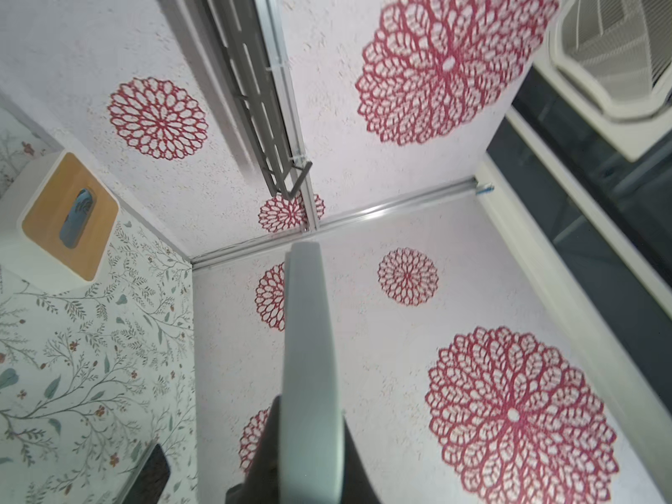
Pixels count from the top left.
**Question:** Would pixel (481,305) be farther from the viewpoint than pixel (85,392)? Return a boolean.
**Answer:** True

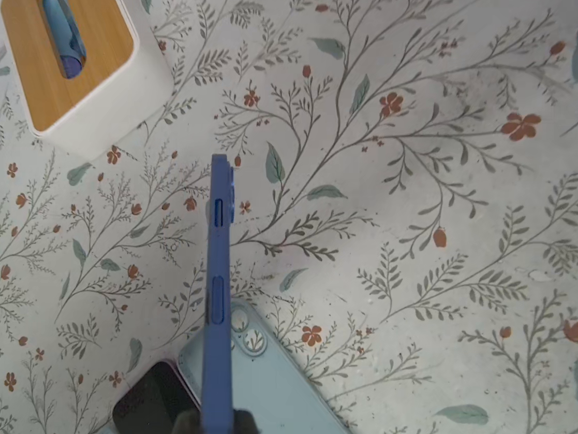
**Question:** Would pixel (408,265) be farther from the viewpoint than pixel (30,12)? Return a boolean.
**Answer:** False

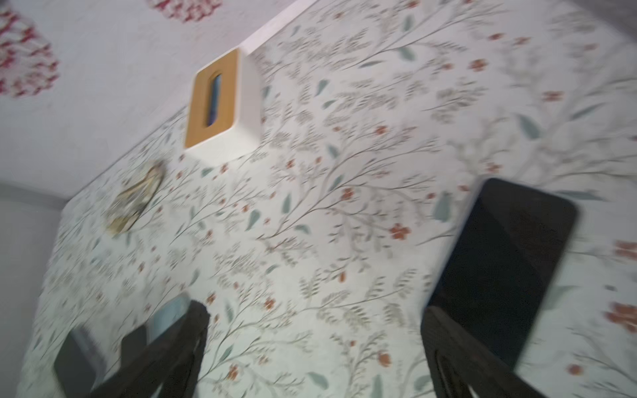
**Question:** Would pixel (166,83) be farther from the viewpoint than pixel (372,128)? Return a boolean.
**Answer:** True

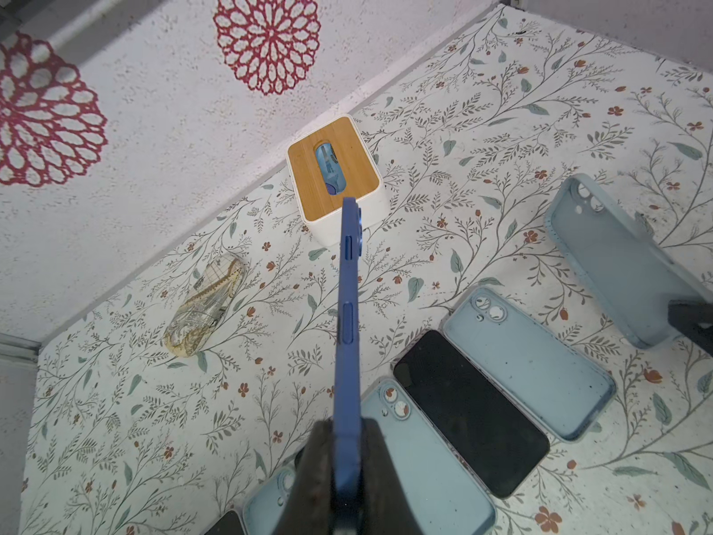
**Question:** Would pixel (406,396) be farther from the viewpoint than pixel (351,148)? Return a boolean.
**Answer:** False

